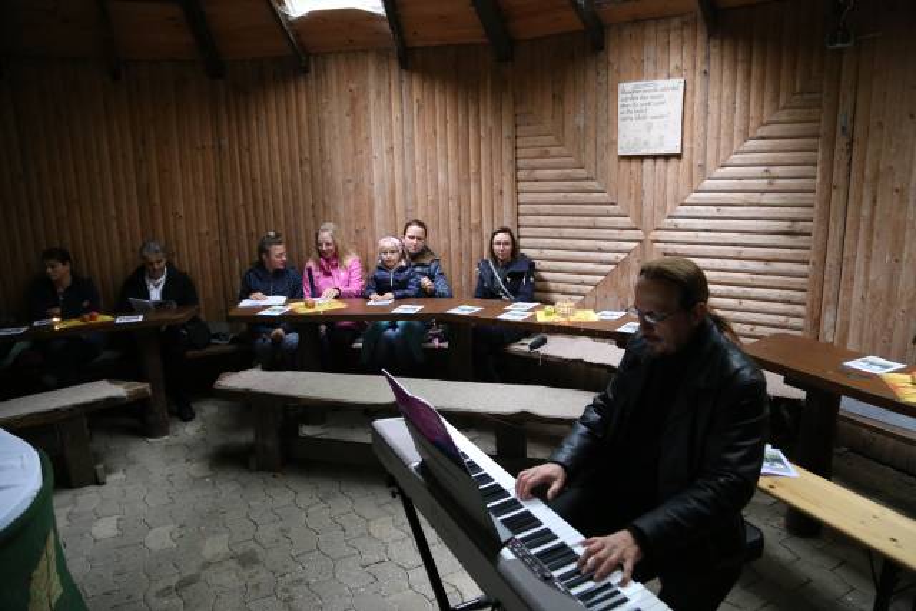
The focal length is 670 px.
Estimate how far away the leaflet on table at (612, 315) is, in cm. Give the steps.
Edge pixels: (597, 313), (627, 313)
Actual size: about 23.4 cm
Size in pixels = 627 - 597 = 30 px
Distance = focal length * actual size / size in pixels = 670 * 23.4 / 30 = 522.6 cm
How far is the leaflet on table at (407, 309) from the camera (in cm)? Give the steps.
Edge pixels: (392, 309), (422, 309)
Actual size: about 25.5 cm
Size in pixels = 422 - 392 = 30 px
Distance = focal length * actual size / size in pixels = 670 * 25.5 / 30 = 569.5 cm
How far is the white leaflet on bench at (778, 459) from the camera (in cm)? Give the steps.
Edge pixels: (760, 473), (797, 473)
Actual size: about 18.6 cm
Size in pixels = 797 - 760 = 37 px
Distance = focal length * actual size / size in pixels = 670 * 18.6 / 37 = 336.8 cm
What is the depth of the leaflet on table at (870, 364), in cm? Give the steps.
Edge pixels: (843, 363), (906, 366)
Actual size: about 34.1 cm
Size in pixels = sqrt((906 - 843)^2 + (366 - 363)^2) = 63 px
Distance = focal length * actual size / size in pixels = 670 * 34.1 / 63 = 362.7 cm
